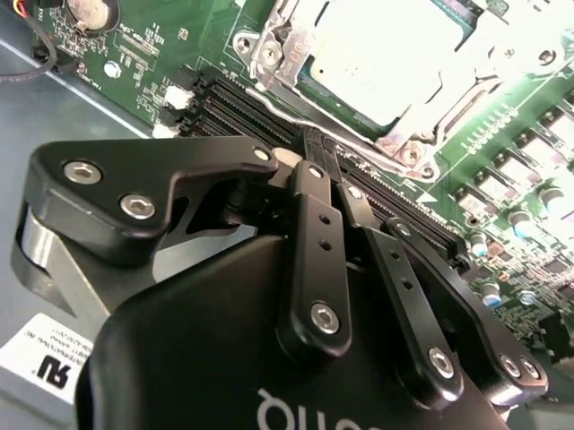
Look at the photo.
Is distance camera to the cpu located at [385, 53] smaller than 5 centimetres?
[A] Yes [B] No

[B]

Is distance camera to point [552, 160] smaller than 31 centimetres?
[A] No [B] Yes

[B]

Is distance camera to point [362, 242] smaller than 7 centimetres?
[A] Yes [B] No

[B]

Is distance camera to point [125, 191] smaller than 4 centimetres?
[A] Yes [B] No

[B]

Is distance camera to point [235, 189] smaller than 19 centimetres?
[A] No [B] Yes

[B]

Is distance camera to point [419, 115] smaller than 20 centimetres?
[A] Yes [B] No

[A]

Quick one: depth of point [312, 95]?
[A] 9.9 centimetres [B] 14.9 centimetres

[B]

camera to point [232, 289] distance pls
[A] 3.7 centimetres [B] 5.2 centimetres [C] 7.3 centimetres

[C]

